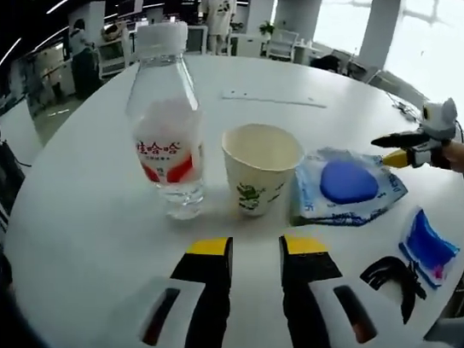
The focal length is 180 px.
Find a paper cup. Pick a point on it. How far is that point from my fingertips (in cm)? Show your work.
Where the fingertips would meet: at (247, 230), depth ≈ 12.4 cm
Paper cup: at (262, 153), depth ≈ 17.0 cm
Ahead = object depth - fingertip depth = 17.0 - 12.4 = 4.6 cm
Right of the fingertips ≈ 1.3 cm
Down from the fingertips ≈ -5.8 cm
Straight-line distance = √(ahead² + right² + down²) = √(4.6² + 1.3² + (-5.8)²) = 7.5 cm
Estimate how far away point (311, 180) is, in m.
0.228
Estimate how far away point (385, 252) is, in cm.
16.3
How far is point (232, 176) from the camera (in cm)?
15.8
